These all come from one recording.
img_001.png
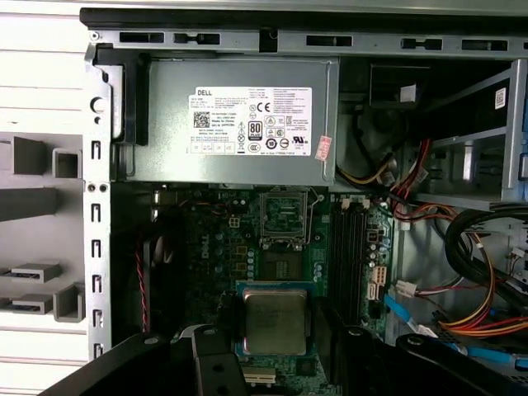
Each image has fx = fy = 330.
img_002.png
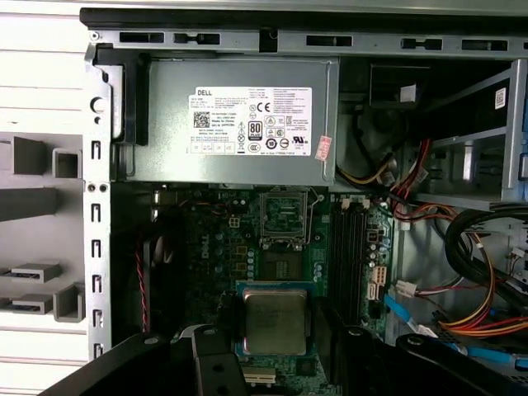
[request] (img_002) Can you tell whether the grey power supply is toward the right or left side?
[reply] left
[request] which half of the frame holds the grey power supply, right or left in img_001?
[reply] left
